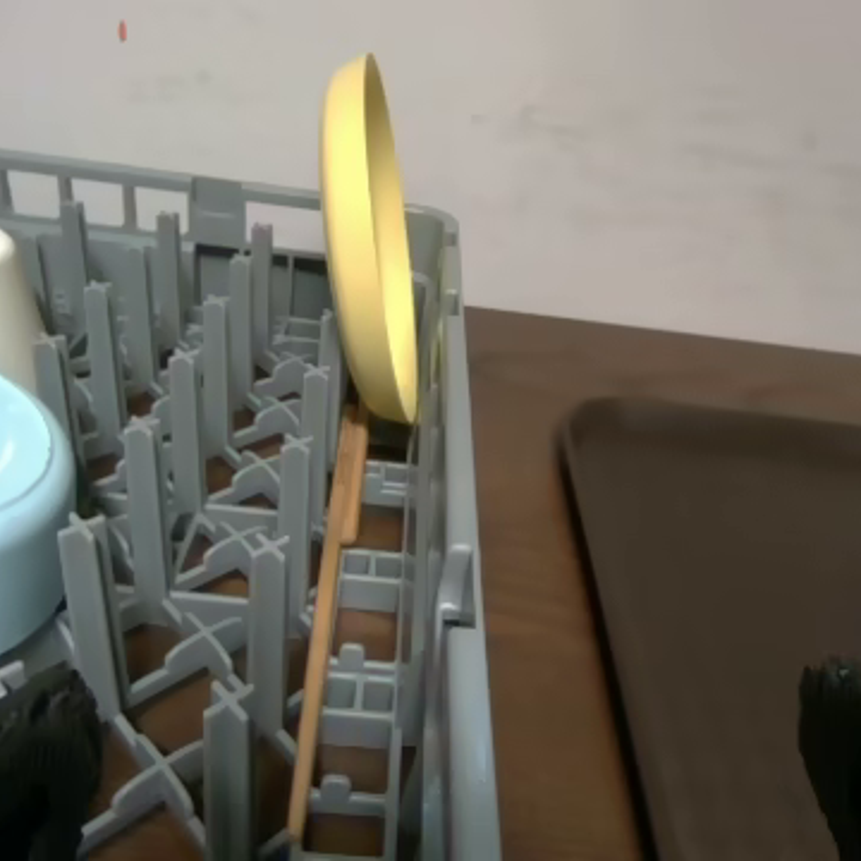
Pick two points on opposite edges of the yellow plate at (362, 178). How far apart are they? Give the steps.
Real span: about 15.8 cm
Edge pixels: (351, 64), (383, 417)
Span in the image = sqrt((383 - 351)^2 + (417 - 64)^2) = 354 px
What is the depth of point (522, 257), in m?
0.601
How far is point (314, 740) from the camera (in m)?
0.251
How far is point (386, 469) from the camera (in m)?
0.388
